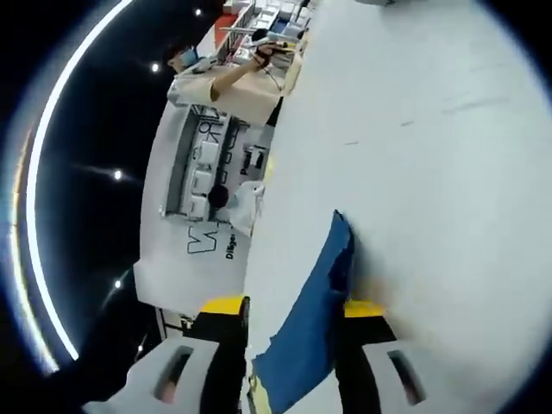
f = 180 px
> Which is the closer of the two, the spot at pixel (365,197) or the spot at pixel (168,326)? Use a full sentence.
Out of the spot at pixel (365,197) and the spot at pixel (168,326), closest to the camera is the spot at pixel (365,197).
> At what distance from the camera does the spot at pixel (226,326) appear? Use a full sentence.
The spot at pixel (226,326) lies at roughly 0.07 meters from the camera.
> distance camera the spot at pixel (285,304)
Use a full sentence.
From the viewpoint of this photo, the spot at pixel (285,304) is 0.26 meters away.
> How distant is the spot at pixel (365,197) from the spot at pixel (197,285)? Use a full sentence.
Going straight from the spot at pixel (197,285) to the spot at pixel (365,197) covers 3.07 meters.
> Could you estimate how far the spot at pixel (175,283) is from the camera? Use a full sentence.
The spot at pixel (175,283) is at a depth of 2.43 meters.
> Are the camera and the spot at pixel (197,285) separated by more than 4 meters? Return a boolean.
False
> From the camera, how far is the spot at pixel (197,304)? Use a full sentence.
From the lens, the spot at pixel (197,304) is about 2.49 meters away.
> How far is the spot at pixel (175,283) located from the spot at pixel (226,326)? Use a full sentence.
The distance from the spot at pixel (175,283) to the spot at pixel (226,326) is 3.16 meters.
